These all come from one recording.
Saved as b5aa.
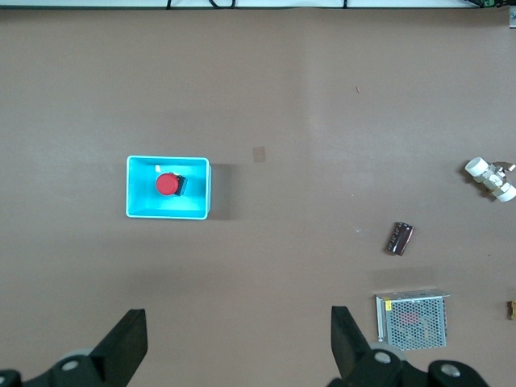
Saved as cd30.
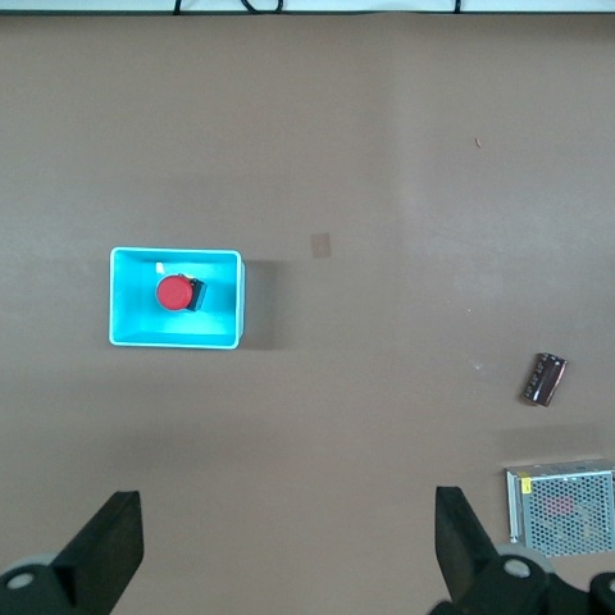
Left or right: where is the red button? left
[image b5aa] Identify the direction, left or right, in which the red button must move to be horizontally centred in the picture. right
